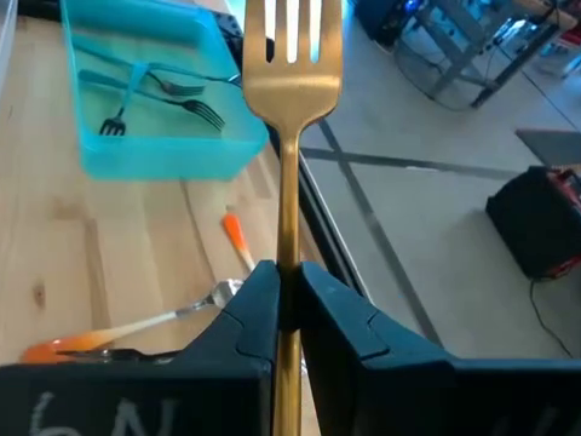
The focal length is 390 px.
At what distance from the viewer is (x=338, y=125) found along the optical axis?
2.334 m

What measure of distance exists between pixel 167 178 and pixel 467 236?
2.129m

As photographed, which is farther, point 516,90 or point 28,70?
point 516,90

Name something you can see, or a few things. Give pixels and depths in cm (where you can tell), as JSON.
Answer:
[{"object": "teal tray", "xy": [157, 135]}, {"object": "gold fork", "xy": [291, 73], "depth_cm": 10.9}]

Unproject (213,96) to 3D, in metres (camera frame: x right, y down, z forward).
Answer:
(-0.096, -0.152, 0.484)

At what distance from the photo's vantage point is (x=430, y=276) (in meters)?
1.887

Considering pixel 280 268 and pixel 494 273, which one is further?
pixel 494 273

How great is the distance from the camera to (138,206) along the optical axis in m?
0.370

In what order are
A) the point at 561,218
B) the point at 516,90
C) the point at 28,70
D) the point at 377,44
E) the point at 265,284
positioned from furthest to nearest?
the point at 516,90 → the point at 377,44 → the point at 561,218 → the point at 28,70 → the point at 265,284

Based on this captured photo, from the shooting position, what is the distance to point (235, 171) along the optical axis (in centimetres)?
43.2

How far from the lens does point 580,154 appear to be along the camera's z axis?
387.7cm

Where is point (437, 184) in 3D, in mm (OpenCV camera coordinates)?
(867, -198, 2415)

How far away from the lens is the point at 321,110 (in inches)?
4.25

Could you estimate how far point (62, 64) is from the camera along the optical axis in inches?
16.91

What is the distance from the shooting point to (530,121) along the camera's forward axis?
151.18 inches

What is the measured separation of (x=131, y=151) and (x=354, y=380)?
33.0cm

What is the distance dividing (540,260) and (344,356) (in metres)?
2.469
